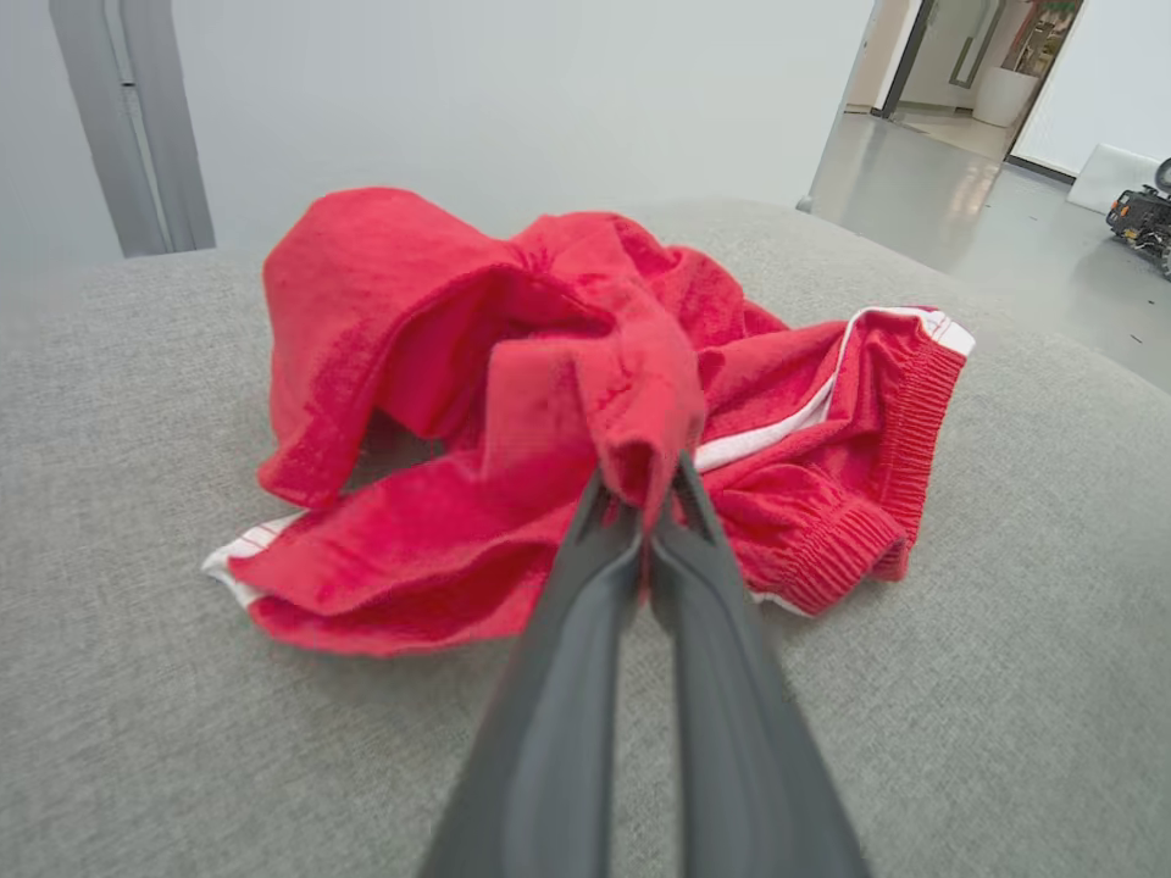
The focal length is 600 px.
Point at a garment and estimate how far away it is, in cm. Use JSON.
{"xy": [562, 349], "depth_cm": 12.5}
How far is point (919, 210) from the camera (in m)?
2.723
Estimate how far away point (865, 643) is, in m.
0.189
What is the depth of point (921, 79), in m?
3.965
